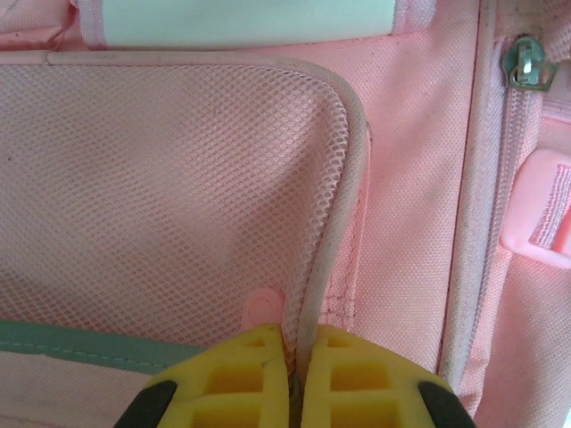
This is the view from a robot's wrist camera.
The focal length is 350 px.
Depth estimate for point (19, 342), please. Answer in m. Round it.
about 0.11 meters
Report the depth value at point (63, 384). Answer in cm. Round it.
about 11 centimeters
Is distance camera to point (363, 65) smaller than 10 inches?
yep
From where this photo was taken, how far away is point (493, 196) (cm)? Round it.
about 13 centimeters
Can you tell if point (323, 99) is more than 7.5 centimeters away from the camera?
yep
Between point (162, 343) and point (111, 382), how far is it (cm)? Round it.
about 2 centimeters
